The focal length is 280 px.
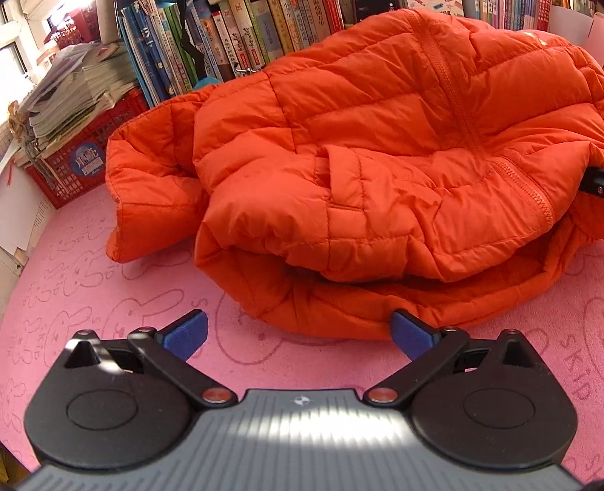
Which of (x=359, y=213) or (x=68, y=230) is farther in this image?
(x=68, y=230)

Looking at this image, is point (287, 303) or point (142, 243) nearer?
point (287, 303)

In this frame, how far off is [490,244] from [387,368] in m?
0.095

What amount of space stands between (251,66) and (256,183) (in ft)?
1.311

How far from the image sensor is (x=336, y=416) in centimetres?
5.2

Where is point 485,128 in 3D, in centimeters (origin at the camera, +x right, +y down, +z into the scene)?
(13.9, -8.8, 16.6)

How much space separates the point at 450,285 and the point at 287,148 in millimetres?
151

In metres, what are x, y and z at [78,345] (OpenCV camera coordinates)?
(-0.074, 0.034, 0.066)

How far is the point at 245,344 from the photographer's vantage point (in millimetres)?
183

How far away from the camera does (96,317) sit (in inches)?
9.05

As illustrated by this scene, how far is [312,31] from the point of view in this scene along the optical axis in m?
0.380

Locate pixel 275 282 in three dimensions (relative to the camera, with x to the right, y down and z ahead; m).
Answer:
(-0.015, 0.022, 0.155)

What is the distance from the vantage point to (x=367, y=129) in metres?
0.197

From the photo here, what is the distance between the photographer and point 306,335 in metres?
0.178

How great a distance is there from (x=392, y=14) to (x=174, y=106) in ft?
0.749

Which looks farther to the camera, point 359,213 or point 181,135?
point 181,135

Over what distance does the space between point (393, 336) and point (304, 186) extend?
8.7cm

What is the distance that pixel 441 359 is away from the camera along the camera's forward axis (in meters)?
0.071

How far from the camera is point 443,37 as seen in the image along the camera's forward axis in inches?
6.27

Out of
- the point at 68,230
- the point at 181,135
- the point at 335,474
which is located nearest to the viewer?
the point at 335,474

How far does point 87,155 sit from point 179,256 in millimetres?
414

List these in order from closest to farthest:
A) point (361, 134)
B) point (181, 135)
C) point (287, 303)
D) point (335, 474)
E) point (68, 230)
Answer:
point (335, 474) → point (287, 303) → point (361, 134) → point (181, 135) → point (68, 230)

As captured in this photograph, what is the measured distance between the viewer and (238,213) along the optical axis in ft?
0.413
